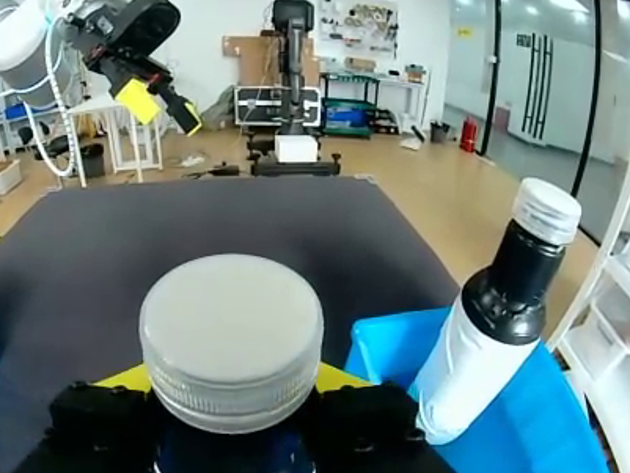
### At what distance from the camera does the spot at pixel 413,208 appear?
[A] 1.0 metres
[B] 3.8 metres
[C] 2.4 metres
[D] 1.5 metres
C

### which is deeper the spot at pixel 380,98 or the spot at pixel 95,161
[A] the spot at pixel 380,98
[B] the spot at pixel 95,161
A

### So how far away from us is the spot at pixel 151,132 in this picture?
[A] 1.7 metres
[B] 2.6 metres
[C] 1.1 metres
B

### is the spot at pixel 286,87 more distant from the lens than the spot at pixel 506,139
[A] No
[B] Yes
A

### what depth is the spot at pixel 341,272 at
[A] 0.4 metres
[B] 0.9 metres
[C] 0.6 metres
A

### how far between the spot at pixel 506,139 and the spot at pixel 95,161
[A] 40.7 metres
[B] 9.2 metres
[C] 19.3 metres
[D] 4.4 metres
D

